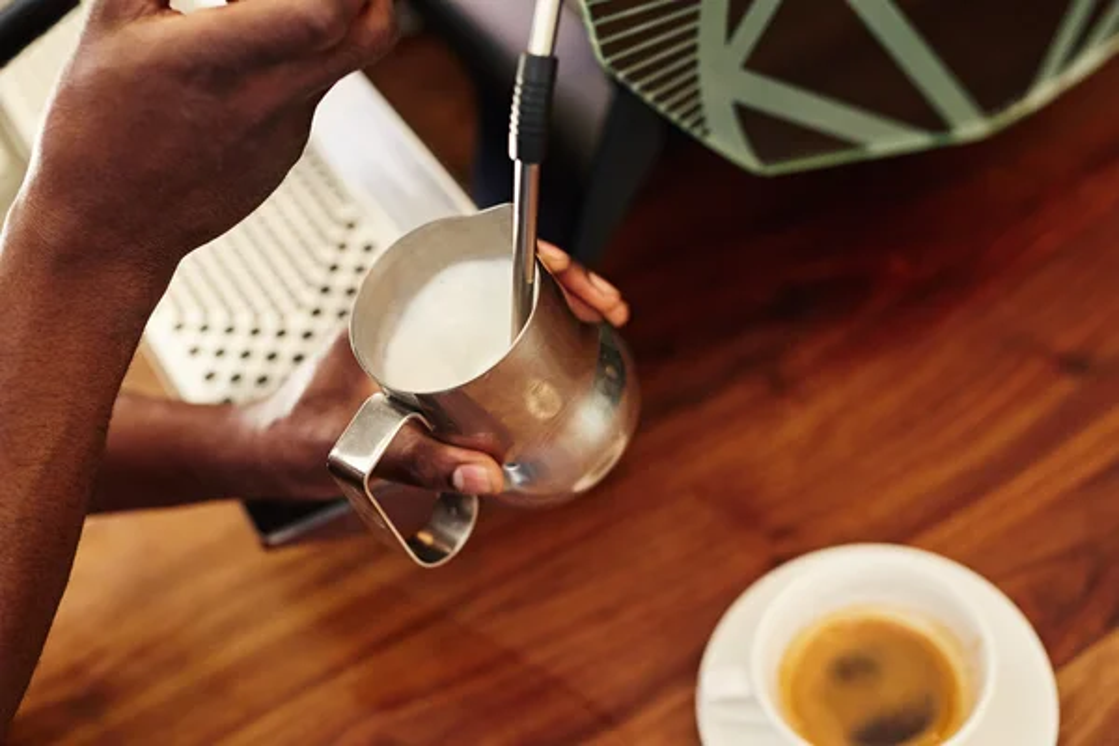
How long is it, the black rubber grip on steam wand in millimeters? ~32 mm
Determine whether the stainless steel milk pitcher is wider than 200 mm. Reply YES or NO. NO
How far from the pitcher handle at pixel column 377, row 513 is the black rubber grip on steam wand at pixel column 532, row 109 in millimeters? ~139 mm
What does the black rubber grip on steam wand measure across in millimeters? ~11 mm
